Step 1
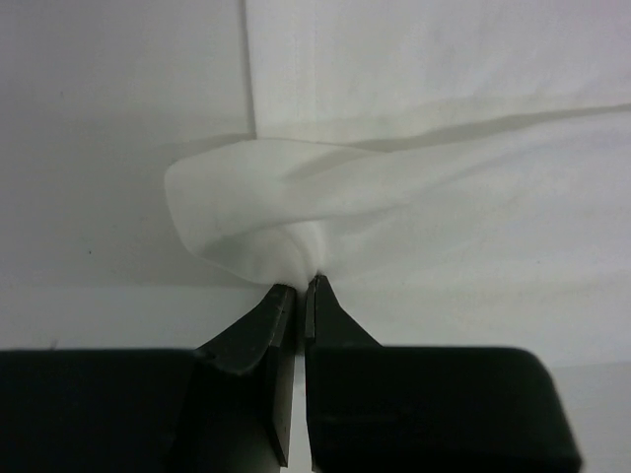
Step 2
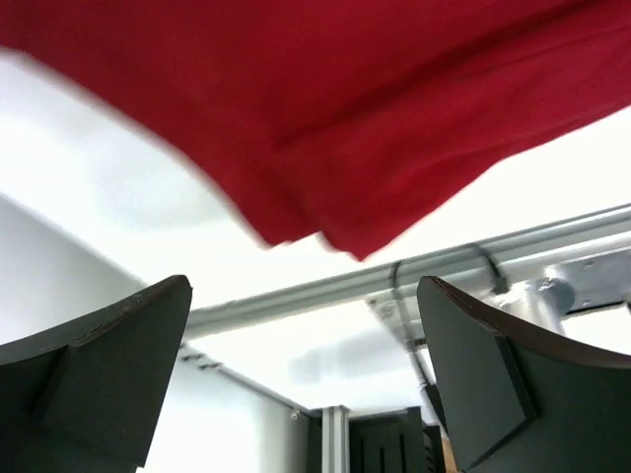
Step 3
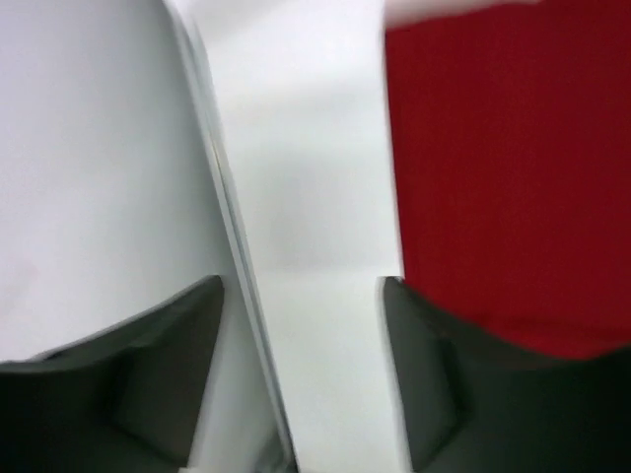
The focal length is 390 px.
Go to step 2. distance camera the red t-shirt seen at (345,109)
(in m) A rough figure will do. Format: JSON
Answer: {"answer_m": 0.18}
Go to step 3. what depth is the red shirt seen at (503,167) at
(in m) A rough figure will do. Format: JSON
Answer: {"answer_m": 0.27}
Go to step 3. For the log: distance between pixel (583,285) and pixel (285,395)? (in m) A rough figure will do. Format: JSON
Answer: {"answer_m": 0.31}
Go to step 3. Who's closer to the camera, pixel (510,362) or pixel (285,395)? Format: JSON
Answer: {"answer": "pixel (510,362)"}
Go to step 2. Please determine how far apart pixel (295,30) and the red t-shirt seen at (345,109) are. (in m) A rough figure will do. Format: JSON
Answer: {"answer_m": 0.04}
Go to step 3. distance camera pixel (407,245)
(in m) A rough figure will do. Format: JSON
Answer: {"answer_m": 0.32}
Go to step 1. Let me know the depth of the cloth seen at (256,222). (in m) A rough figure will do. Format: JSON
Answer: {"answer_m": 0.14}
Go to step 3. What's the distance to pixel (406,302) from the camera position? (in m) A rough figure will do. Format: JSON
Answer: {"answer_m": 0.11}
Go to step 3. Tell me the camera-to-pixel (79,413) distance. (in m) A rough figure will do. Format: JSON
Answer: {"answer_m": 0.06}
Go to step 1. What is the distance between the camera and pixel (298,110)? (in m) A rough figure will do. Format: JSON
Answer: {"answer_m": 0.12}
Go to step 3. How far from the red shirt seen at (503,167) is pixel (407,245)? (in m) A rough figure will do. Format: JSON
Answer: {"answer_m": 0.09}
